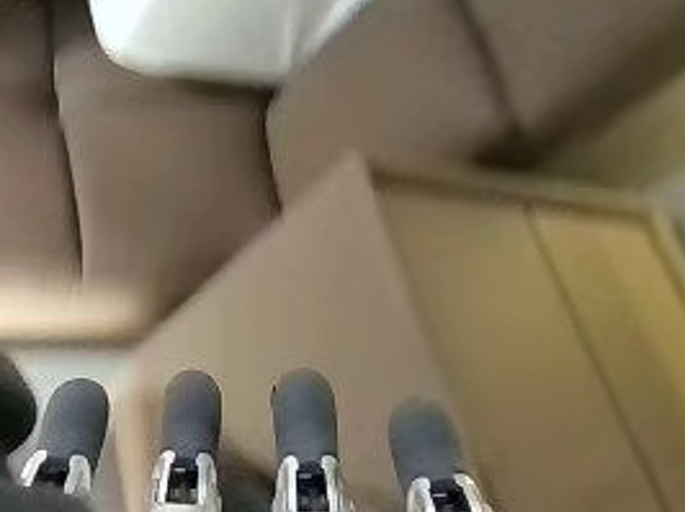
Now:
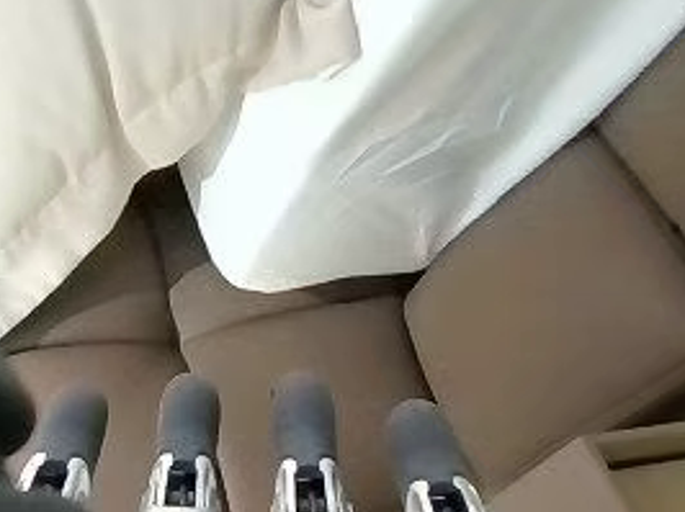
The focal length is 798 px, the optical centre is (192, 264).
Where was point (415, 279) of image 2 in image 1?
[278, 86]
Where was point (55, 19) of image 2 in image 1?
out of view
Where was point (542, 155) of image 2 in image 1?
out of view
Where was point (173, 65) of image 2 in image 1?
out of view
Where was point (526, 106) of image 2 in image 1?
out of view
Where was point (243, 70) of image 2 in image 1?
out of view
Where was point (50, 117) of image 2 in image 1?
out of view
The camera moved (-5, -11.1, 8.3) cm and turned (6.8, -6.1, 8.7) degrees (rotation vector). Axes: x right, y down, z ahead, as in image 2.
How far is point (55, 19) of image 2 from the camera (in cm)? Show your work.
In image 1: out of view, so can't triangulate
Depth by eye ≈ 60.8 cm
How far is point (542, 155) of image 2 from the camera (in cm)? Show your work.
In image 1: out of view, so can't triangulate
Depth by eye ≈ 58.9 cm
